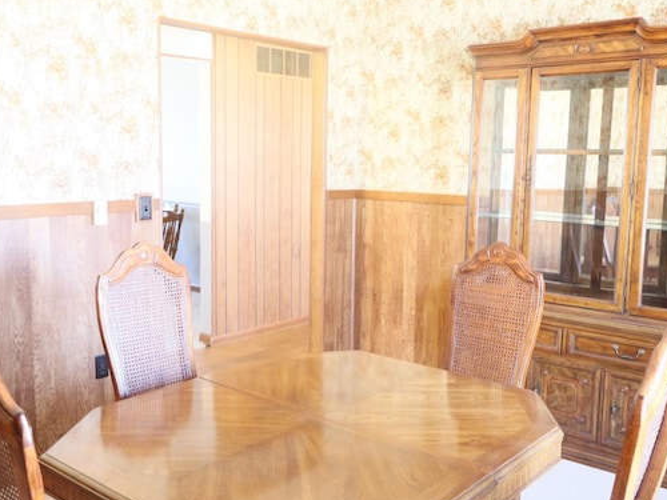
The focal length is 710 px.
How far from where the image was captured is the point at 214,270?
14.5 feet

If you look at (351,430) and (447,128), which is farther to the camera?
(447,128)

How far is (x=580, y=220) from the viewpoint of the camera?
3.48 meters

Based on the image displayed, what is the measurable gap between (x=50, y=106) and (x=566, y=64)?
7.72ft

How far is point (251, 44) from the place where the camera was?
4336 mm

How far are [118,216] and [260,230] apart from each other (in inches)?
54.7

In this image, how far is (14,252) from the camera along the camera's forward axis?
299 centimetres

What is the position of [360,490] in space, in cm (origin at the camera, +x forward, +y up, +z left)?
(150, -51, -6)

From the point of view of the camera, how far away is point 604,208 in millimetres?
3373

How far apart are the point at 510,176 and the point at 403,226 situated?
97 cm

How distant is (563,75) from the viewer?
3.39 meters

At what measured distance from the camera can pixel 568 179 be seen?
3.50 m

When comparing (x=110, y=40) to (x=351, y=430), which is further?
(x=110, y=40)

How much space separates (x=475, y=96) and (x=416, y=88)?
712 millimetres

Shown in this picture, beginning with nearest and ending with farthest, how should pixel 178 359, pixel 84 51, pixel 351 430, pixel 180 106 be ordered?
1. pixel 351 430
2. pixel 178 359
3. pixel 84 51
4. pixel 180 106

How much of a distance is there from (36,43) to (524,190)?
2.34 metres

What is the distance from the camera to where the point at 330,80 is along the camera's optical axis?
14.5 feet

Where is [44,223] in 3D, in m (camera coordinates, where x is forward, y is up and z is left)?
(3.08, 0.12, 1.26)

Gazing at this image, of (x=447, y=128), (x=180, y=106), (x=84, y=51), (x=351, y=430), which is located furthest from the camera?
(x=180, y=106)

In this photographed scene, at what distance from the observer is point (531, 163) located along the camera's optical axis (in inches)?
138

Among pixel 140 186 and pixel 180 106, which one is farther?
pixel 180 106

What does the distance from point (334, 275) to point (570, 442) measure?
1.81m

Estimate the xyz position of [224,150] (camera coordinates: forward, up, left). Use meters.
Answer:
(4.38, 0.62, 0.67)
